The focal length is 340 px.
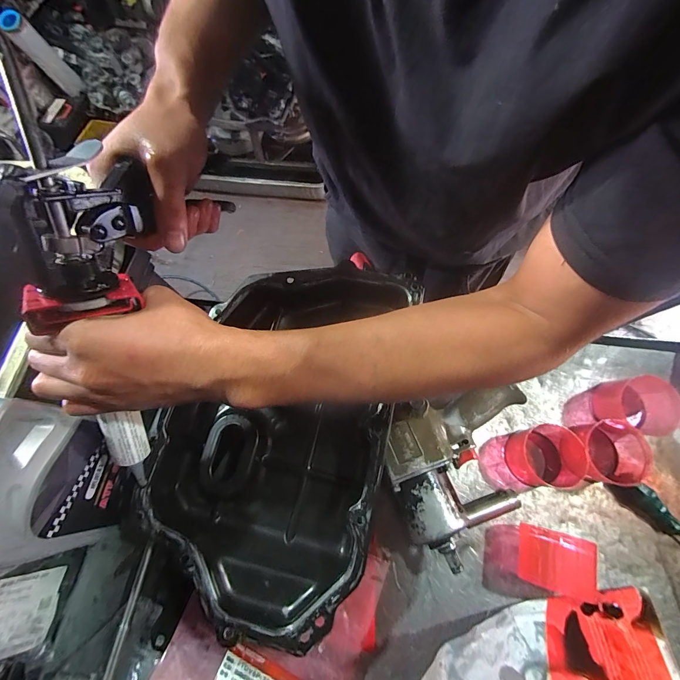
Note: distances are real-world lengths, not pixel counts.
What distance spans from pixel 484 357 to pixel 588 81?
0.489 ft

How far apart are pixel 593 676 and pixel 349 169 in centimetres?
54.5

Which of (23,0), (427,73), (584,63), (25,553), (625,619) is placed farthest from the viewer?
(23,0)

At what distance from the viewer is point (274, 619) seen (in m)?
0.31

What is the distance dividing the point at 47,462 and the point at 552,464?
50.2 centimetres

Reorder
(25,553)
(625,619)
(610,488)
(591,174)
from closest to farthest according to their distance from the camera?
(591,174) → (25,553) → (625,619) → (610,488)

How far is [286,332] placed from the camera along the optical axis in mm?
240

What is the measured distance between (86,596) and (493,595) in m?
0.44

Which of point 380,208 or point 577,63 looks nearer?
point 577,63

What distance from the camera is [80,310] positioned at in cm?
22.5

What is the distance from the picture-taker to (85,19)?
1.67 meters

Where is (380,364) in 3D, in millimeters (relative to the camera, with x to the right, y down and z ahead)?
(28, 17, 235)

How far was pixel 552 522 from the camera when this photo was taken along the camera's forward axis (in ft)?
1.25

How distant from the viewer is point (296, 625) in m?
0.29

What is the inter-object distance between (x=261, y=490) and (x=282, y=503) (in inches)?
1.07

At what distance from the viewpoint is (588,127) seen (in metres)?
0.15

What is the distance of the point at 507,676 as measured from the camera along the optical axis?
32.4cm

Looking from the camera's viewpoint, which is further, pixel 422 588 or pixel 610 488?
pixel 610 488

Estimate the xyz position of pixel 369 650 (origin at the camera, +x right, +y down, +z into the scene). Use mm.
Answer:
(29, 311, 340)

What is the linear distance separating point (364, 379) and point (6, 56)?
0.27 metres

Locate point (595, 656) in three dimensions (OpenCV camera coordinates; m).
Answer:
(0.251, 0.312, 0.335)

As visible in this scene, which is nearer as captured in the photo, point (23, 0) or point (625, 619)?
point (625, 619)

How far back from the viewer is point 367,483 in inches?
12.89
